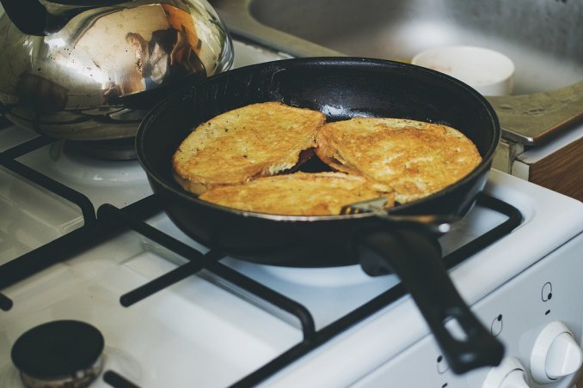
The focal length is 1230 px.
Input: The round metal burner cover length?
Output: 2.4 in.
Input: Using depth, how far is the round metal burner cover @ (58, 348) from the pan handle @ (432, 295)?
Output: 9.9 in.
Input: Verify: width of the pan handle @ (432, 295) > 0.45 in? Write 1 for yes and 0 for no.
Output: 1
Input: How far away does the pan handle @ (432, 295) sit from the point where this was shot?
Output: 28.9 in.
